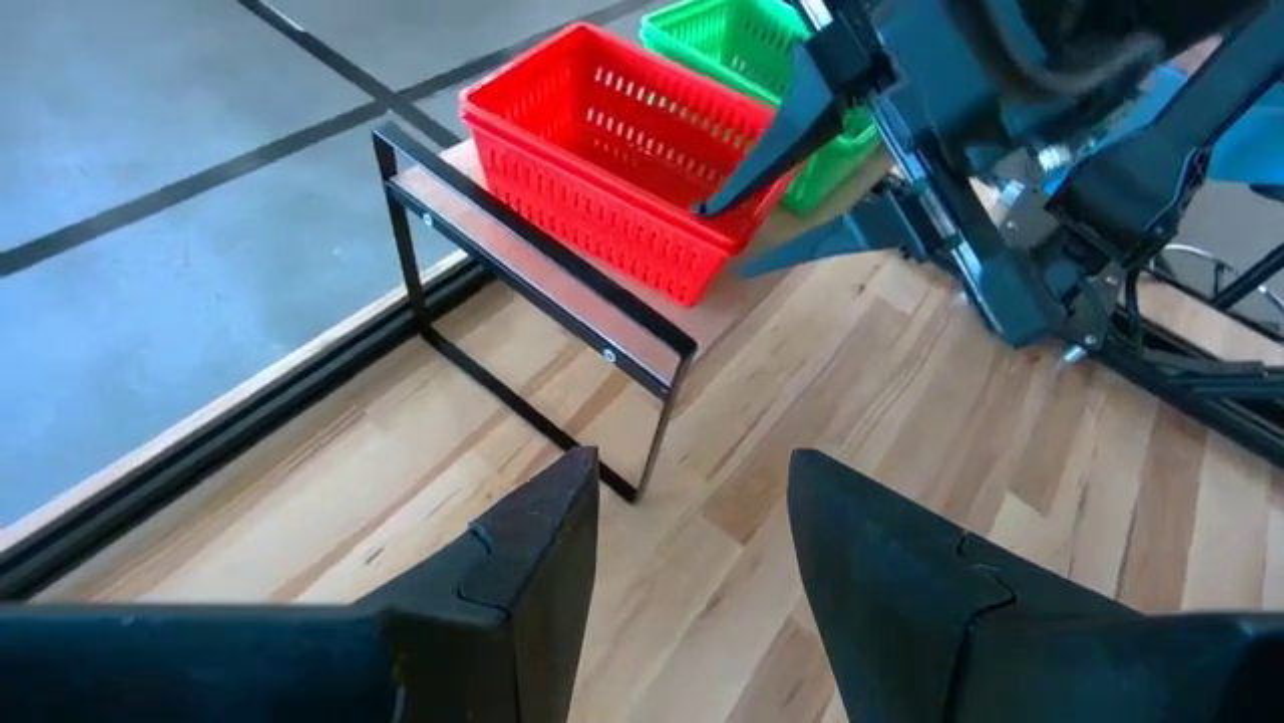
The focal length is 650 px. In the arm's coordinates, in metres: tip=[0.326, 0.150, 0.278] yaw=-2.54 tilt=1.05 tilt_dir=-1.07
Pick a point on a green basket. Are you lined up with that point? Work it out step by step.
Green basket: at (729, 39)
Where the gripper would land if lowered vertically: below the picture
Error right in the picture ≈ 0.068 m
Error up in the picture ≈ 0.421 m
Picture right, in the arm's axes = (cos(yaw), sin(yaw)) = (cos(-2.54), sin(-2.54)) = (-0.824, -0.566)
Picture up, in the arm's axes = (-sin(yaw), cos(yaw)) = (0.566, -0.824)
Move = error right × picture right + error up × picture up = 0.068 × (-0.824, -0.566) + 0.421 × (0.566, -0.824) = (0.182, -0.385) m
Goal = tip + move = (0.326, 0.150) + (0.182, -0.385) = (0.508, -0.235) m
Length of the move = √(0.182² + (-0.385)²) = 0.426 m
Lined up (within 0.02 m)? 0.426 ≥ 0.02, so no
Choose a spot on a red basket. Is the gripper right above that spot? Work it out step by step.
Red basket: at (612, 137)
Where the gripper would land if lowered vertically: below the picture
Error right in the picture ≈ -0.011 m
Error up in the picture ≈ 0.276 m
Picture right, in the arm's axes = (cos(yaw), sin(yaw)) = (cos(-2.54), sin(-2.54)) = (-0.824, -0.566)
Picture up, in the arm's axes = (-sin(yaw), cos(yaw)) = (0.566, -0.824)
Move = error right × picture right + error up × picture up = -0.011 × (-0.824, -0.566) + 0.276 × (0.566, -0.824) = (0.165, -0.221) m
Goal = tip + move = (0.326, 0.150) + (0.165, -0.221) = (0.491, -0.071) m
Length of the move = √(0.165² + (-0.221)²) = 0.276 m
Lined up (within 0.02 m)? 0.276 ≥ 0.02, so no
